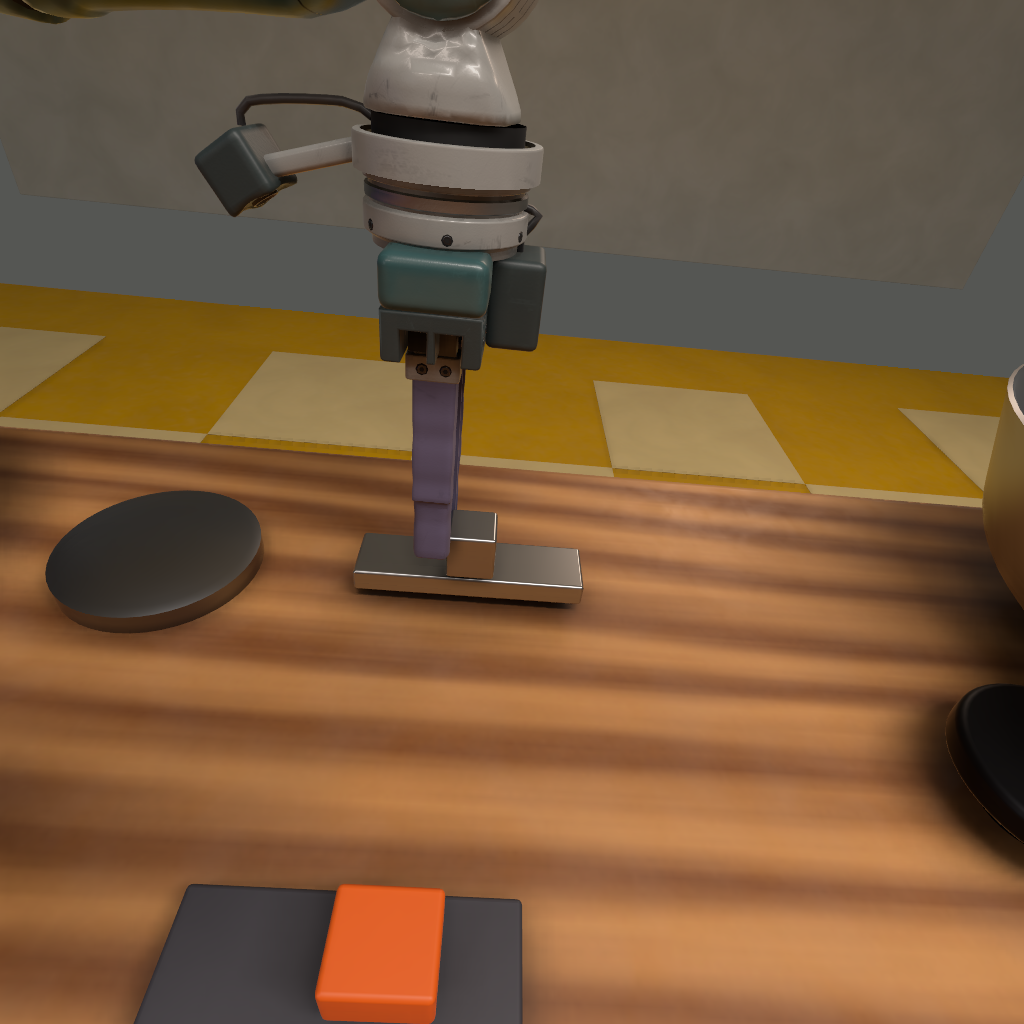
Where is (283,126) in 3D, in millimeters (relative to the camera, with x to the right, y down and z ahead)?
(-1483, -2502, 3968)

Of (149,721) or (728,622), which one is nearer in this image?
(149,721)

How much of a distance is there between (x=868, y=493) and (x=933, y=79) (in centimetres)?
334.5

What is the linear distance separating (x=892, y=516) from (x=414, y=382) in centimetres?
40.2

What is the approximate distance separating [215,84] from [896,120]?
4.33 metres

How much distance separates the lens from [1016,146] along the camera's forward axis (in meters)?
4.00

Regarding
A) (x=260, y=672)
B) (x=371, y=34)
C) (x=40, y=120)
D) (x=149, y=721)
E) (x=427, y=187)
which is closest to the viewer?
(x=427, y=187)

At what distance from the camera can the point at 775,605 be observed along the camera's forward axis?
1.246 ft

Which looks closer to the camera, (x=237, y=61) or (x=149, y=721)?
(x=149, y=721)

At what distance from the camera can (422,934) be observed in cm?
18.3

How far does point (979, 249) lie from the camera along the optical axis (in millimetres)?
4388

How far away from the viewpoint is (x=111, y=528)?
355 mm

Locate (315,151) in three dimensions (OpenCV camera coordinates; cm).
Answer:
(-7.3, -13.4, 22.7)

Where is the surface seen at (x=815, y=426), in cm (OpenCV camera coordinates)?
(127.4, -35.9, 256.7)

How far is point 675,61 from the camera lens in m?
3.74

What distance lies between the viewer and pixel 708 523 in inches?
17.36

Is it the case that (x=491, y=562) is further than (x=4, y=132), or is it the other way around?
(x=4, y=132)

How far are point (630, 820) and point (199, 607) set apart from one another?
0.24 m

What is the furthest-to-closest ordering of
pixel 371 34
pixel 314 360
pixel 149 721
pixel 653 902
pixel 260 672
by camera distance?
pixel 371 34 > pixel 314 360 > pixel 260 672 > pixel 149 721 > pixel 653 902

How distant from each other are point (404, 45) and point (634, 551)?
30.1 centimetres

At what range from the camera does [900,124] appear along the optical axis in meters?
3.93

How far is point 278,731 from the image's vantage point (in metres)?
0.28

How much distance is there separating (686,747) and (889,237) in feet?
17.18
